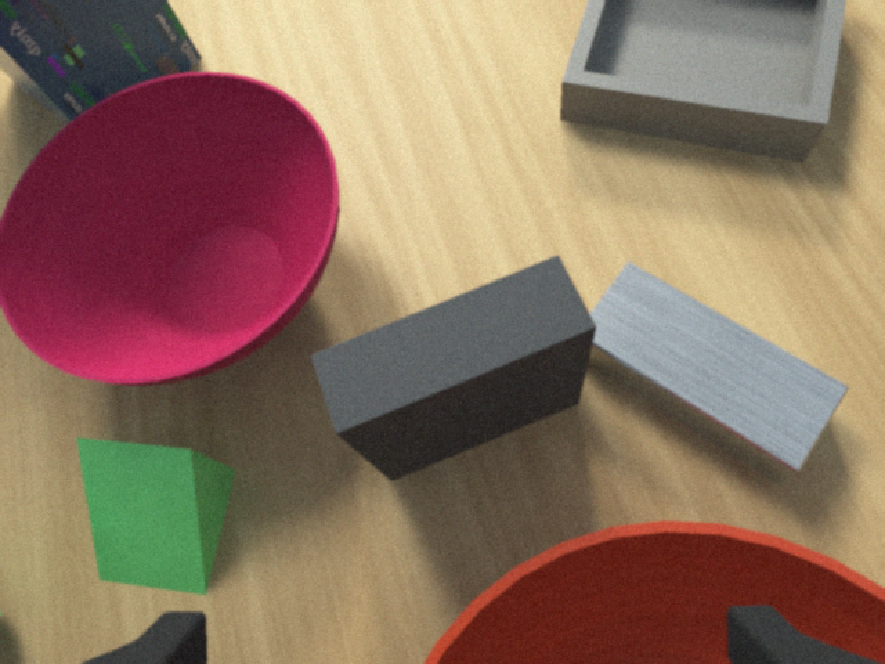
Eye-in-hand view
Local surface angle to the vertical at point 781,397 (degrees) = 90
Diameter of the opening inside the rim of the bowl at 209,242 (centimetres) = 12.2
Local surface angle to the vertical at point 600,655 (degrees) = 57
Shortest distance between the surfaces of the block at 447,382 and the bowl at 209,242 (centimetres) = 2.7
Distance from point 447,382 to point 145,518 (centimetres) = 12.8
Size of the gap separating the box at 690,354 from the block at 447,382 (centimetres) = 0.6
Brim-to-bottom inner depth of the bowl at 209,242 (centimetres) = 5.2
